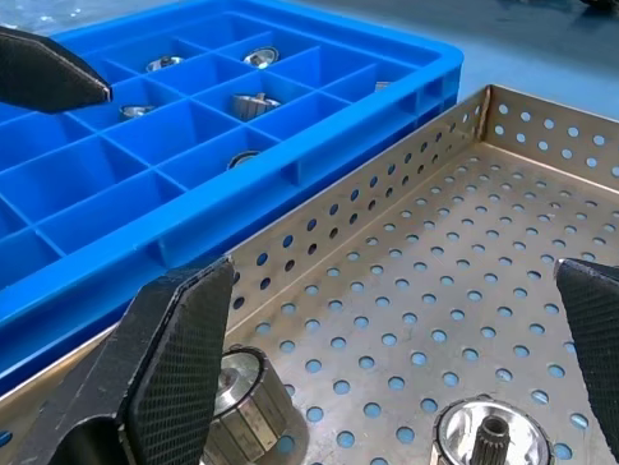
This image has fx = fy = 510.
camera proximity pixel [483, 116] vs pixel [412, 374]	pixel [412, 374]
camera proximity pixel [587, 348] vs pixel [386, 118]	pixel [587, 348]
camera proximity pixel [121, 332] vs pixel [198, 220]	pixel [121, 332]
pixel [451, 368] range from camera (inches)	7.9
